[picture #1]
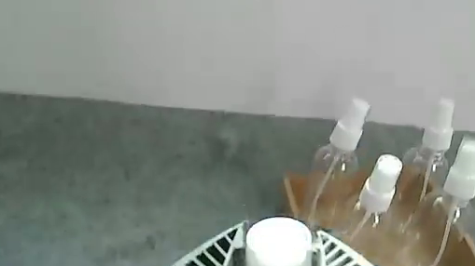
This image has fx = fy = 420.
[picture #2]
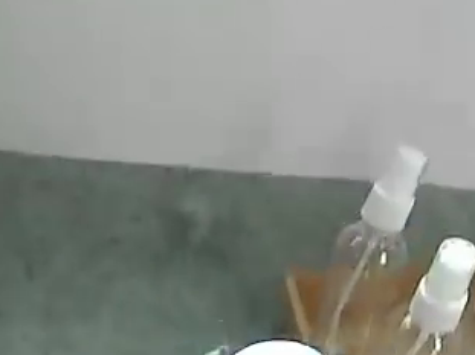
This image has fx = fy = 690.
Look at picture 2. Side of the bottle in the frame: right.
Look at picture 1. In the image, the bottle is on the right.
